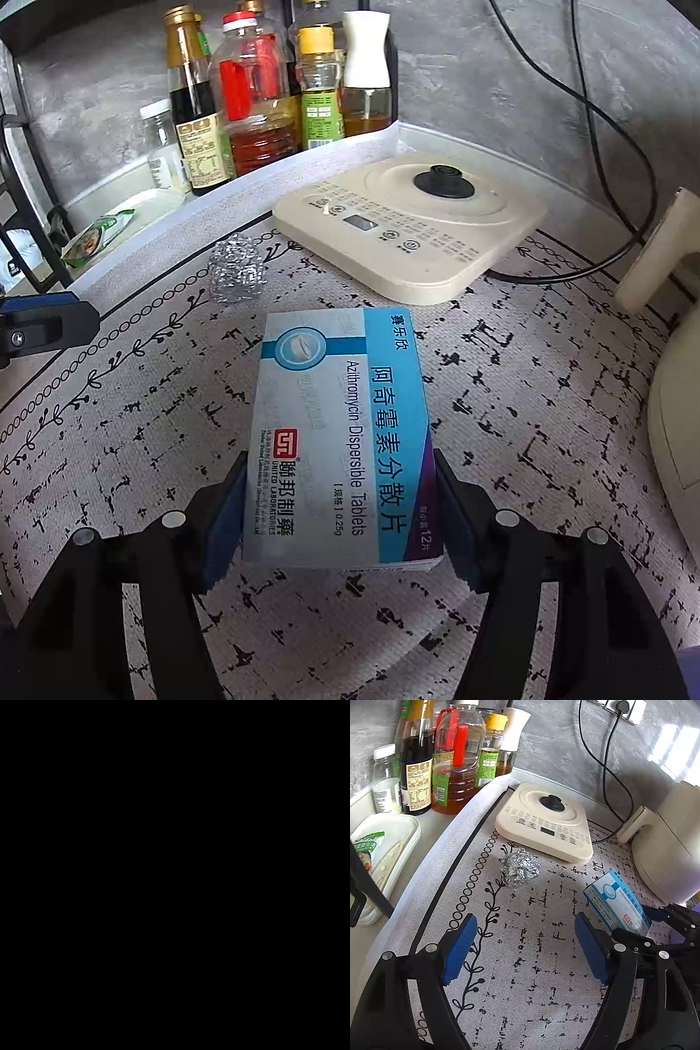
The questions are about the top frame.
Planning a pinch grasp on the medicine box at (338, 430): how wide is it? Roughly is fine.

Roughly 61 millimeters.

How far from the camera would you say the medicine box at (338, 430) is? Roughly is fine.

Roughly 108 millimeters.

